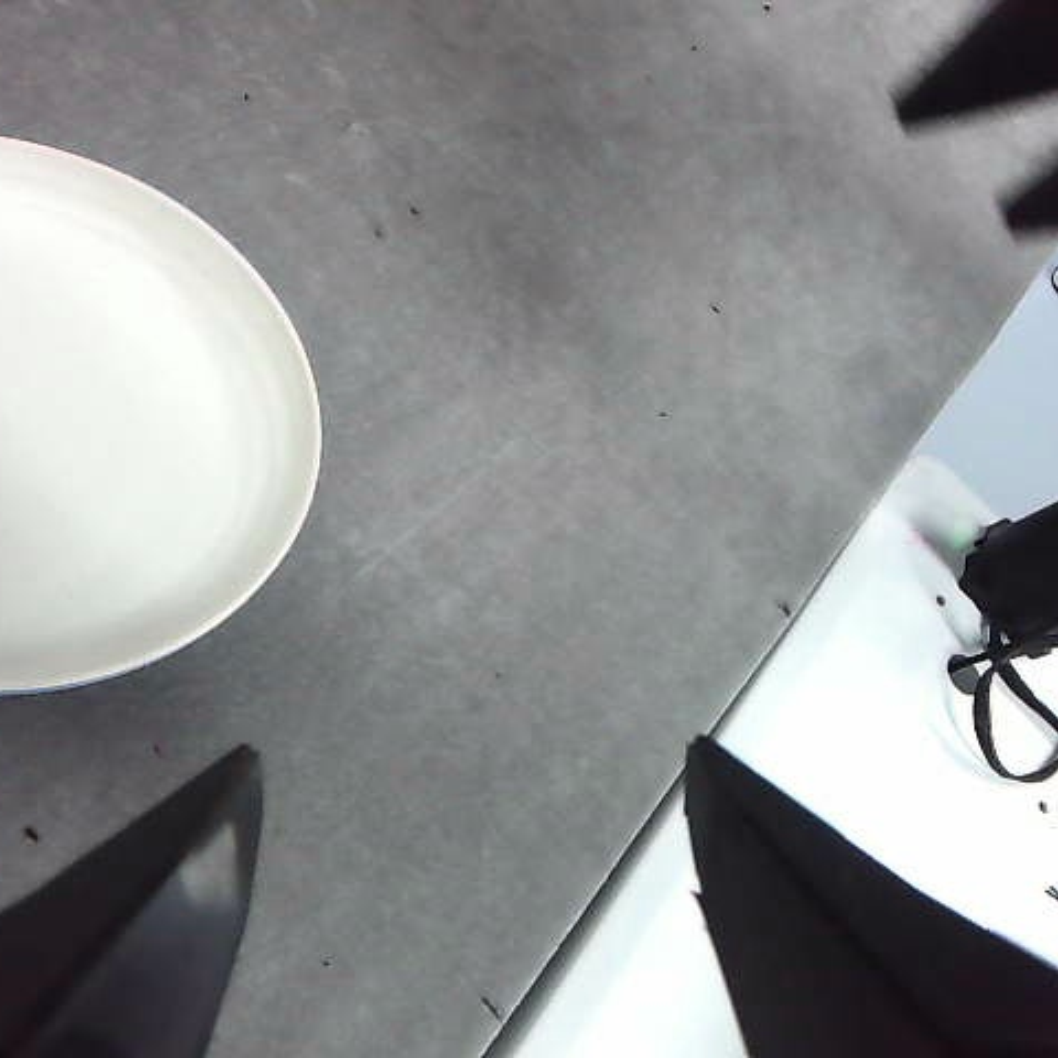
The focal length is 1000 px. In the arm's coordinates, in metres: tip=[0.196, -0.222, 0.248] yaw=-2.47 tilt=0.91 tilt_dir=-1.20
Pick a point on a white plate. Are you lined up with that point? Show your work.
White plate: at (36, 452)
Where the gripper would land if it went straight down: (221, 954)
Error right in the picture ≈ -0.079 m
Error up in the picture ≈ 0.134 m
Picture right, in the arm's axes = (cos(yaw), sin(yaw)) = (cos(-2.47), sin(-2.47)) = (-0.783, -0.622)
Picture up, in the arm's axes = (-sin(yaw), cos(yaw)) = (0.622, -0.783)
Move = error right · picture right + error up · picture up = -0.079 · (-0.783, -0.622) + 0.134 · (0.622, -0.783) = (0.145, -0.056) m
Goal = tip + move = (0.196, -0.222) + (0.145, -0.056) = (0.341, -0.278) m
Length of the move = √(0.145² + (-0.056)²) = 0.155 m
Lined up (within 0.02 m)? 0.155 ≥ 0.02, so no
